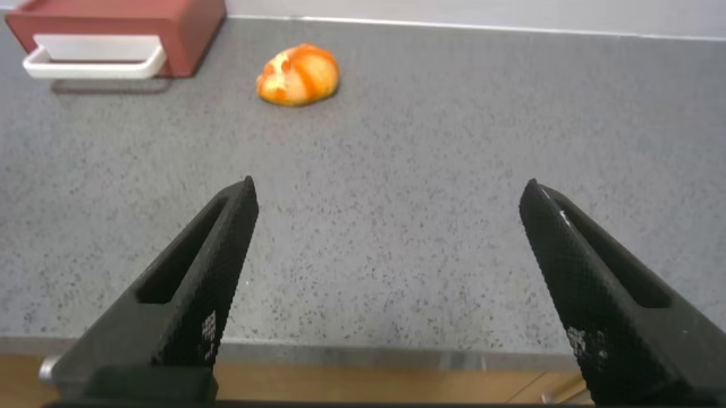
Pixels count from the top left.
[INFO] depth reading for the white handle: 0.451 meters
[INFO] length of the white handle: 0.158 meters
